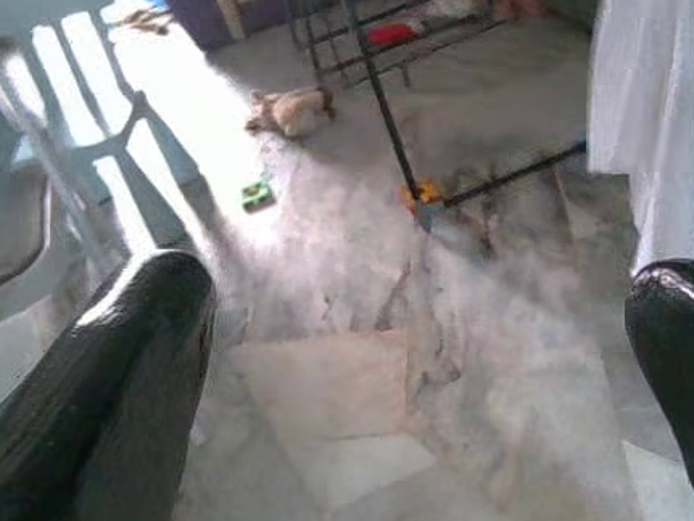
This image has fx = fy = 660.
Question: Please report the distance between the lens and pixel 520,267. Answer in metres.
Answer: 1.137 m, roughly.

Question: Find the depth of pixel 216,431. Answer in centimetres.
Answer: Depth: 105.7 cm.

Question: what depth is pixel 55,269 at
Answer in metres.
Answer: 0.849 m or so.

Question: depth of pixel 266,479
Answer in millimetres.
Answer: Pixel 266,479 sits about 970 mm away.

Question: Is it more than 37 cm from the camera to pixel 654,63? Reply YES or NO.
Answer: YES

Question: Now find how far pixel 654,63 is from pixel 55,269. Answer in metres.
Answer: Around 0.761 m.

